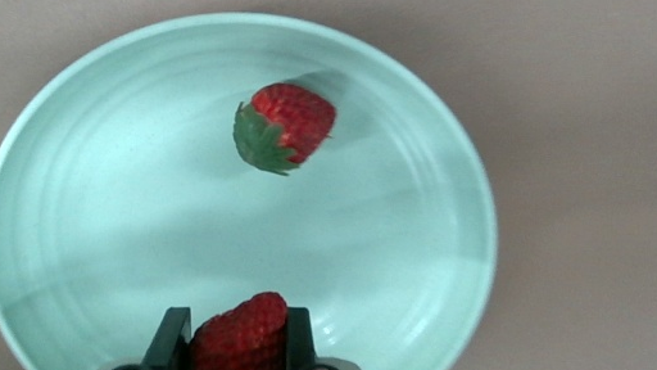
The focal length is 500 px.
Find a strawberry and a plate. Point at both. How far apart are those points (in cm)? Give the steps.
Strawberry: pixel (286, 120), depth ≈ 16.3 cm
Plate: pixel (125, 212), depth ≈ 20.3 cm
Offset across the image ≈ 7.3 cm
Depth offset = 20.3 - 16.3 = 4.0 cm
Distance = √(offset across the image² + depth offset²) = √(7.3² + 4.0²) = 8.3 cm
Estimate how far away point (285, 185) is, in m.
0.203
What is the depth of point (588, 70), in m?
0.198
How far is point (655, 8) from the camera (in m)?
0.191
